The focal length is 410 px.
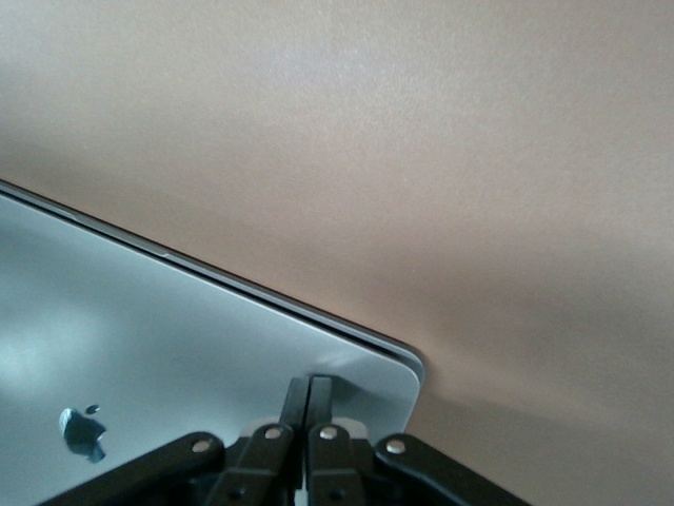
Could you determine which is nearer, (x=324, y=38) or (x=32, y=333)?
(x=324, y=38)

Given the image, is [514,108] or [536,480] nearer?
[514,108]

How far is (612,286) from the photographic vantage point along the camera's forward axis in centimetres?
14.8

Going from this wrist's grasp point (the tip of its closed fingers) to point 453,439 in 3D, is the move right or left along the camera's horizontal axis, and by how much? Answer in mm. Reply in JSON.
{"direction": "right", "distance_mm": 60}

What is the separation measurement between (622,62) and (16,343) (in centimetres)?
30.3

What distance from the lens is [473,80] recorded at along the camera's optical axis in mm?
147

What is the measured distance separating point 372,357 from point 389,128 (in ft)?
0.302

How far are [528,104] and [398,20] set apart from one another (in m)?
0.057

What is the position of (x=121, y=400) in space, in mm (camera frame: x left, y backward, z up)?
(112, -207, -74)

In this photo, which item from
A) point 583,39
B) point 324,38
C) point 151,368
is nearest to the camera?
point 583,39

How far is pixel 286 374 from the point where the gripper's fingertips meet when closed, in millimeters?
21

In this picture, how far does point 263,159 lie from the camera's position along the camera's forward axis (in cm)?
17.3

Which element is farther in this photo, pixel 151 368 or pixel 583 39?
pixel 151 368

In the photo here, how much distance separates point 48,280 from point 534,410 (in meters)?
0.236

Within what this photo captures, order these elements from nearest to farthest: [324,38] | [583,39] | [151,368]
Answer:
[583,39] → [324,38] → [151,368]

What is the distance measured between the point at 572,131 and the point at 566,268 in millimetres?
49

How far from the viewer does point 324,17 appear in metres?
0.156

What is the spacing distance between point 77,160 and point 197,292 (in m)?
0.090

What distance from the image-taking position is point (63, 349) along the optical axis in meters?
0.211

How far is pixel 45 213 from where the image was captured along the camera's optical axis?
20.0 cm

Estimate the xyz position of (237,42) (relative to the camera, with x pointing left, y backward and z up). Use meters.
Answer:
(0.042, -0.167, 0.087)

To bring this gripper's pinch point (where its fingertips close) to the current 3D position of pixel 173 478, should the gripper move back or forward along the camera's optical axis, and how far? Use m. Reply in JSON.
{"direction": "back", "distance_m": 0.066}

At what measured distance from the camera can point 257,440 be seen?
0.114 m

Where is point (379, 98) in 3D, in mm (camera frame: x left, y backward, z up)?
(-15, -157, 60)

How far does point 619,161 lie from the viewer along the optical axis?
0.140 m

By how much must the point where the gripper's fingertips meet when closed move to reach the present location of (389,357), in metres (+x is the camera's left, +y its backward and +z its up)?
(-0.031, -0.003, 0.018)

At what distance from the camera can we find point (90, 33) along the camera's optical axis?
0.183 meters
